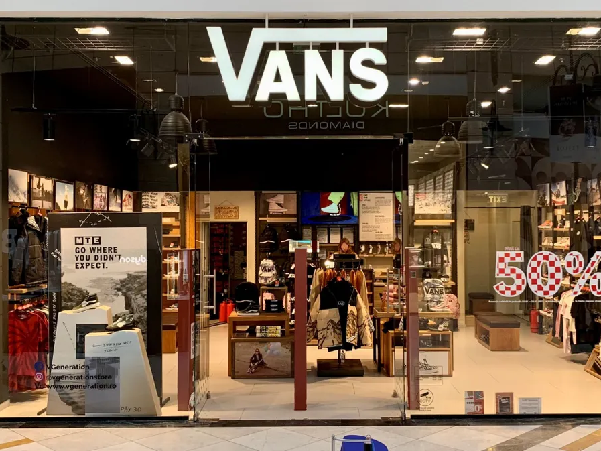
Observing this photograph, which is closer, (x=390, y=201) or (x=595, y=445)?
(x=595, y=445)

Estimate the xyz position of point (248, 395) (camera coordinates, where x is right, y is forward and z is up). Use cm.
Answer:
(-53, 562, -178)

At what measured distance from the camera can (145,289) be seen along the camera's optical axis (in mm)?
4930

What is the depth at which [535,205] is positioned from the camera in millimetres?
4758

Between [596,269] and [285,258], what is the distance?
539cm

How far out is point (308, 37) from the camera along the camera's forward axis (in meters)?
4.60

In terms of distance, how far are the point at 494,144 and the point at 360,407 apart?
9.10 ft

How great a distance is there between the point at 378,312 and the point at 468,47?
3.36m

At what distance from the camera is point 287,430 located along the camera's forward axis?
14.5 feet

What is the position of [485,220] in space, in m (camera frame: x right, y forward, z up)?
(1.68, 4.72, 0.05)

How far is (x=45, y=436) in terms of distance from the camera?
4.47 m

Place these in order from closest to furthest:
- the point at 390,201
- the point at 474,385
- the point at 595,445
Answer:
the point at 595,445
the point at 474,385
the point at 390,201

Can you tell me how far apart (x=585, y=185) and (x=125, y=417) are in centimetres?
475

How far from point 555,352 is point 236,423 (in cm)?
301

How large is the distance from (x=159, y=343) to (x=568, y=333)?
12.2 ft

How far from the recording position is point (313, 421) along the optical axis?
4.60 metres

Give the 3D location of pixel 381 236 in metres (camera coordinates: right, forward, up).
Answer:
(1.43, 9.28, -0.19)

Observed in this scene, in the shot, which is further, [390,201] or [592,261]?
[390,201]

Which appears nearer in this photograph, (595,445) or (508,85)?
(595,445)

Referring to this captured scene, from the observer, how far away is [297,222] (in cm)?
930

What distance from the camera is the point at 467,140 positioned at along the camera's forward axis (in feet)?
15.8

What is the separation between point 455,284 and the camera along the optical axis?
479 centimetres

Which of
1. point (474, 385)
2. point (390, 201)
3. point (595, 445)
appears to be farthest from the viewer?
point (390, 201)
